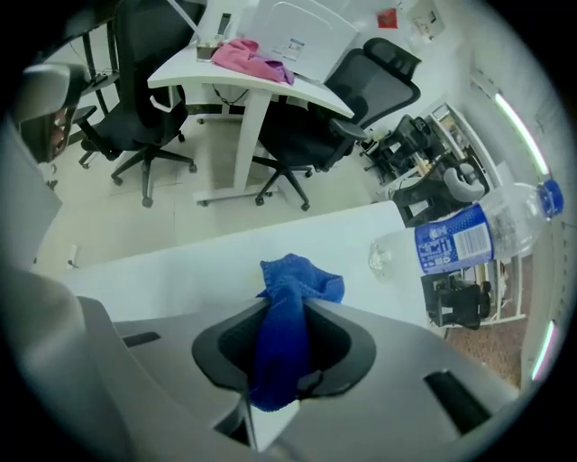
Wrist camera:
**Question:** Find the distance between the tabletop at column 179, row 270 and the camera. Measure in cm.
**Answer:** roughly 8.7cm

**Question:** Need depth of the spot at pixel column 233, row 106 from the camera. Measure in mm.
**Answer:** roughly 1076mm

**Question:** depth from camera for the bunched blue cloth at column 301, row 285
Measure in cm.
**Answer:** roughly 9.9cm

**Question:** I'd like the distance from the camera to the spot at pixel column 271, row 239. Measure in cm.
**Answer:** roughly 12.6cm

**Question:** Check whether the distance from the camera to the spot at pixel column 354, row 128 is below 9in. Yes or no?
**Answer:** no

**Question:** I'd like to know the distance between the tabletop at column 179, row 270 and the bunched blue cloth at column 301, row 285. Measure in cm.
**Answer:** roughly 9.6cm

